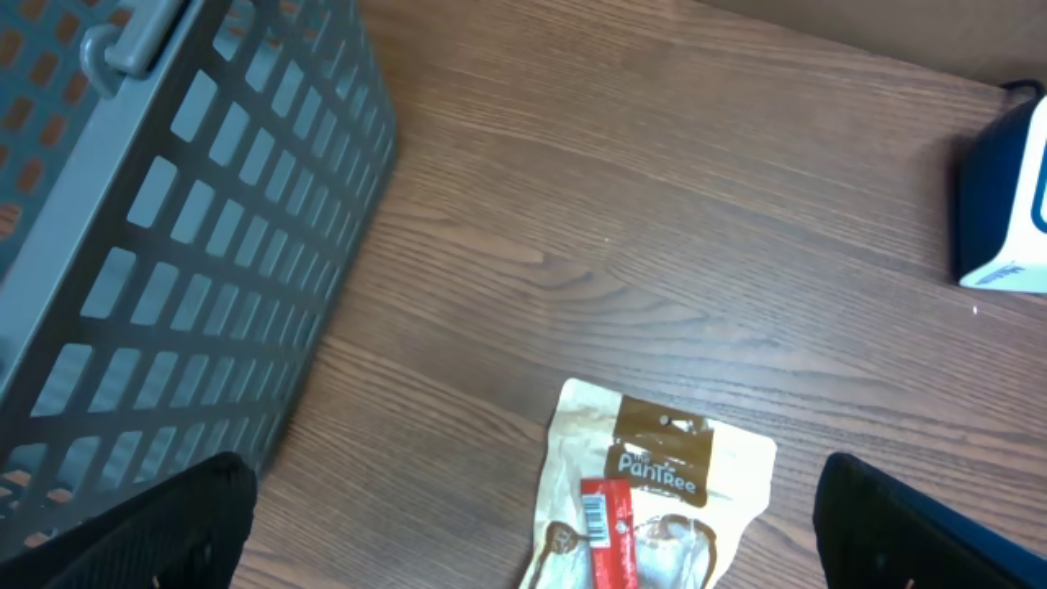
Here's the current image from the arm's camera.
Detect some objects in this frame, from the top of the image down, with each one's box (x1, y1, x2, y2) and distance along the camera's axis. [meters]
- gray plastic basket: [0, 0, 396, 558]; 0.217 m
- beige snack bag: [520, 380, 775, 589]; 0.360 m

